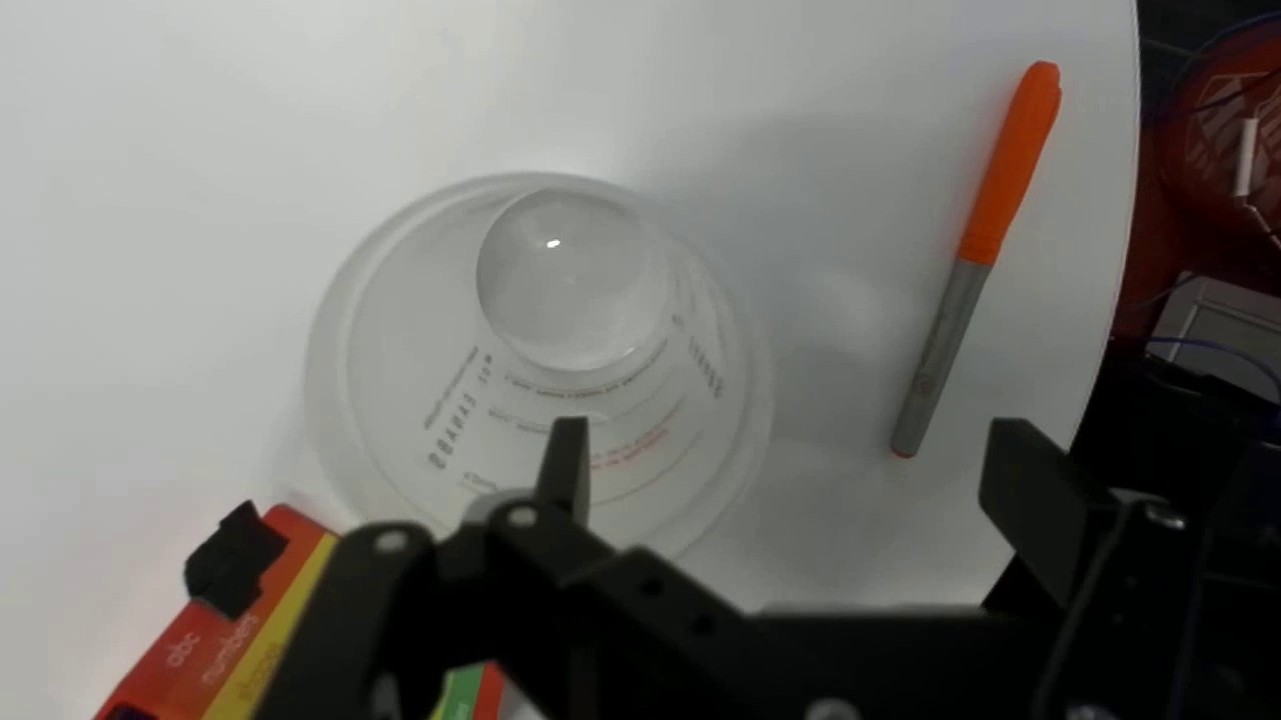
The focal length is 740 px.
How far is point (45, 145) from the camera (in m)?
0.24
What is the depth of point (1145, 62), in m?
0.99
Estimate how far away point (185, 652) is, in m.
0.21
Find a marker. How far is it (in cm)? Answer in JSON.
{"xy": [966, 274], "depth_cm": 25.3}
